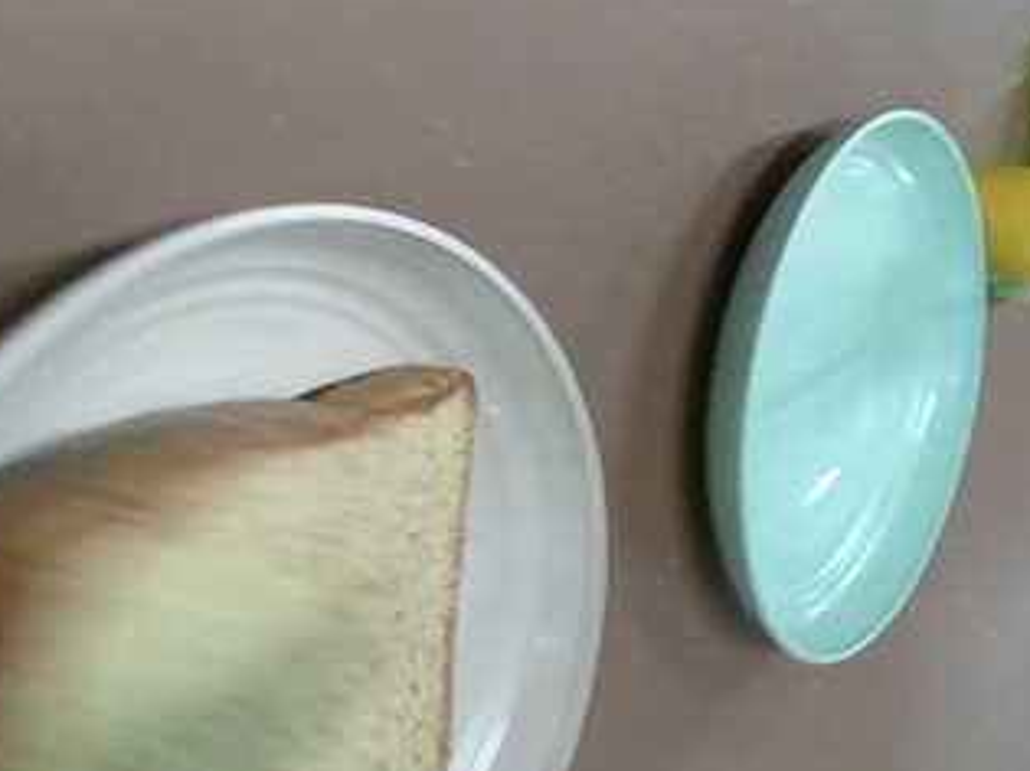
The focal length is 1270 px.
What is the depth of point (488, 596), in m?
0.319
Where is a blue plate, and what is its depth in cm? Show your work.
Location: (848, 357)
Opposite edges: (795, 655), (897, 113)
Size in the image = √((897 − 795)² + (655 − 113)²) = 552 px
True size ≈ 19.7 cm
Distance from the camera = focal length × true size ÷ size in the image = 1270 × 19.7 ÷ 552 = 45.3 cm
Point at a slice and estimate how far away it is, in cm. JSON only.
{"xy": [168, 635], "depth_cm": 23.1}
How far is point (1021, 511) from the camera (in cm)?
71.9
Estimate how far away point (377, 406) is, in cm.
27.1
